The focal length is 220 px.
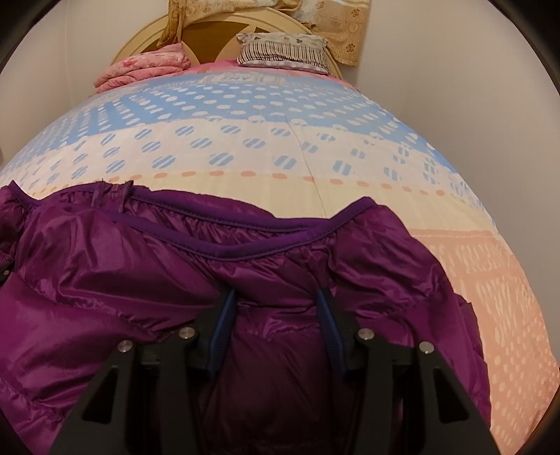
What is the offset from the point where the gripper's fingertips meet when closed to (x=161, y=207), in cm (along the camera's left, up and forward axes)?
(8.0, 5.9, 0.6)

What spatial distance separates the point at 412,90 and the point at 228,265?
198.0 cm

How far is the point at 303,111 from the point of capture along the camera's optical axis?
14.64 inches

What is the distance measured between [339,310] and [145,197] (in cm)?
14.8

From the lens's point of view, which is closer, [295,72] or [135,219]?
[135,219]

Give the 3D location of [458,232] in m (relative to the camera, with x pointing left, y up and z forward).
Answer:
(-0.218, 0.008, 0.183)

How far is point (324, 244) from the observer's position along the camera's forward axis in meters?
0.130

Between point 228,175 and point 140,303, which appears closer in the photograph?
point 140,303

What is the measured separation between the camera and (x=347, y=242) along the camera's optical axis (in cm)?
13.0

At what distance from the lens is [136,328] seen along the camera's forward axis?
90 mm

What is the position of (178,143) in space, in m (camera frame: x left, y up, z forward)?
(0.127, 0.128, 0.248)

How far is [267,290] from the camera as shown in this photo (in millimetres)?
113

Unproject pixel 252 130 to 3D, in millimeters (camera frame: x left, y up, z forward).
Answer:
(31, 158, 285)

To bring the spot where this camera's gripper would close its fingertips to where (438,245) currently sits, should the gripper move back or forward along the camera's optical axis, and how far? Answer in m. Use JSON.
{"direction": "forward", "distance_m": 0.041}

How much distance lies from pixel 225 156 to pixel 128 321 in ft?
0.653

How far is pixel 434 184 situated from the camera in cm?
24.4

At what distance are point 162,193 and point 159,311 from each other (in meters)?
0.085

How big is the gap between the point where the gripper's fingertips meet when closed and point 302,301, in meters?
0.020

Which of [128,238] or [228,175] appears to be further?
[228,175]

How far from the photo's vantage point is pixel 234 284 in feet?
0.364

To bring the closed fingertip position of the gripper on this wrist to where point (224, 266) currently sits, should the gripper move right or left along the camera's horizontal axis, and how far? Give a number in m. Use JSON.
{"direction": "left", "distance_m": 0.028}

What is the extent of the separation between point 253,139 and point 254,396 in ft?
0.910

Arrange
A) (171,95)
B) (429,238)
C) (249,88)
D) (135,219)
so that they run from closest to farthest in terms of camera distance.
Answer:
1. (135,219)
2. (429,238)
3. (171,95)
4. (249,88)

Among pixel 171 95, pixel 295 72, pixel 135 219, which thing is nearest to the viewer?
pixel 135 219

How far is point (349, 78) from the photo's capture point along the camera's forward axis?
1.240 meters

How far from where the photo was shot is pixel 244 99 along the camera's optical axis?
15.79 inches

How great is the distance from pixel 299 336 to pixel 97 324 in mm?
110
